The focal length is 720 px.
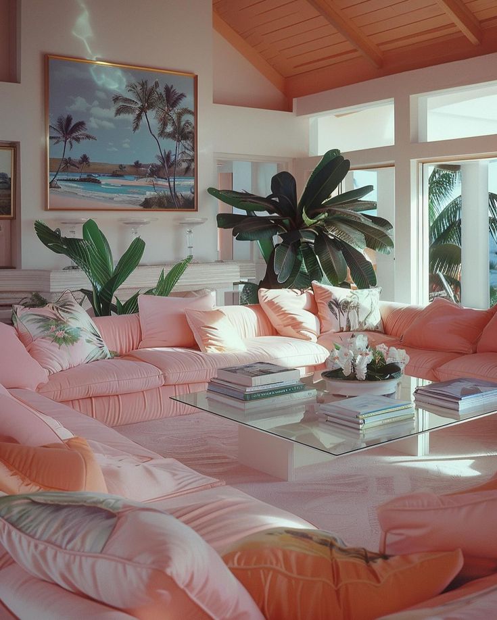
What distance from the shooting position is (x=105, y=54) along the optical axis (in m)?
6.73

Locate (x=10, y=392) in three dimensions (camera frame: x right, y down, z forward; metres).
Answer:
(-1.27, 0.44, 3.84)

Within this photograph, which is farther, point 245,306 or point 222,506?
point 245,306

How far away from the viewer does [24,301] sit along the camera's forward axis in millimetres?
6430

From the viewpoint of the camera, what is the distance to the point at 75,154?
21.7ft

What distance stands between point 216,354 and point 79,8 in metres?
3.69

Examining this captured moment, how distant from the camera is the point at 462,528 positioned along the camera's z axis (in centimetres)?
125

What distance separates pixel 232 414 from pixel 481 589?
2315 millimetres

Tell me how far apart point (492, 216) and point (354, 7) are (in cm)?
232

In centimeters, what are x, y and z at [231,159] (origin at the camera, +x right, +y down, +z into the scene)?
(-18, -162, 773)

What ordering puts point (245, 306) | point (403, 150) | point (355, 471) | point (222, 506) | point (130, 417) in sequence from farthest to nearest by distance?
point (403, 150), point (245, 306), point (130, 417), point (355, 471), point (222, 506)

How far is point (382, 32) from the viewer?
6.83m

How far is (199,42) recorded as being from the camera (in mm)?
7250

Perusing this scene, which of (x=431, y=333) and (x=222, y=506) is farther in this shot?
(x=431, y=333)

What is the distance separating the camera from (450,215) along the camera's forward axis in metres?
6.68

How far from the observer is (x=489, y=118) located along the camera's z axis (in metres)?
6.32

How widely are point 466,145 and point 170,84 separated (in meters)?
2.90

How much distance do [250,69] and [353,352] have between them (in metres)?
5.23

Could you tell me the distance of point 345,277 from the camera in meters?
6.38

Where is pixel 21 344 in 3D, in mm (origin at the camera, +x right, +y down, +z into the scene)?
(-1327, 200, 4219)

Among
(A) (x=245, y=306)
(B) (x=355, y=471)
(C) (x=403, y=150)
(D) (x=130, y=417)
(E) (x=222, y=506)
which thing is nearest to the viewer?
(E) (x=222, y=506)

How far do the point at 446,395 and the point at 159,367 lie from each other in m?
1.96
